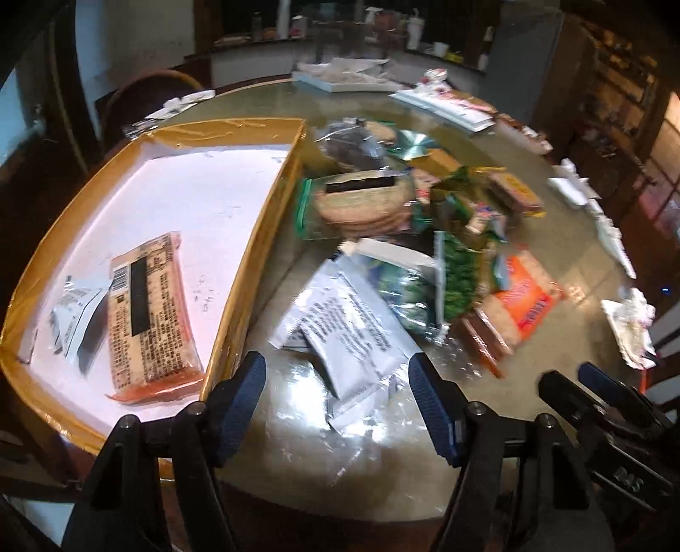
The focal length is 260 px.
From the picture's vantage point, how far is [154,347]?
0.11 meters

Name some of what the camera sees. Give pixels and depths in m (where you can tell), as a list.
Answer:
- cracker pack (148, 314): 0.124 m
- gold-rimmed tray (273, 199): 0.166 m
- small silver sachet (71, 314)
- white-and-silver packet (352, 335): 0.141 m
- chair (144, 89)

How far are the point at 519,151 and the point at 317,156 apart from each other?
588 millimetres

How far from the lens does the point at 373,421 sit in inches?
6.22

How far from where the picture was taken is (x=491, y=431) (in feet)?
0.19

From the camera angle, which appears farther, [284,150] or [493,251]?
[284,150]

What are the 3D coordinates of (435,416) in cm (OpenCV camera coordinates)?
(3.5, 4.6, 8.0)

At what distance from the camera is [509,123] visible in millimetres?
544

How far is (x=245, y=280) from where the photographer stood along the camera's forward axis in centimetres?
13.2

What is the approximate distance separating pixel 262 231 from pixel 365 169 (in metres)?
0.13

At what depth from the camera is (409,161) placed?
0.25 metres

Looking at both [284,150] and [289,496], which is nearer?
[289,496]

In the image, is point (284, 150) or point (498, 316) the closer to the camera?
point (498, 316)

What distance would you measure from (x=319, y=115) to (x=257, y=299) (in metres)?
0.38

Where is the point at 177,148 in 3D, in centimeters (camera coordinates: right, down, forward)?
(-20.3, -17.7, 25.4)

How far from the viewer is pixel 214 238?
0.19m

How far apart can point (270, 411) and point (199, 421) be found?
0.10 m

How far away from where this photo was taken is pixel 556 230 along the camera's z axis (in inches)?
12.12
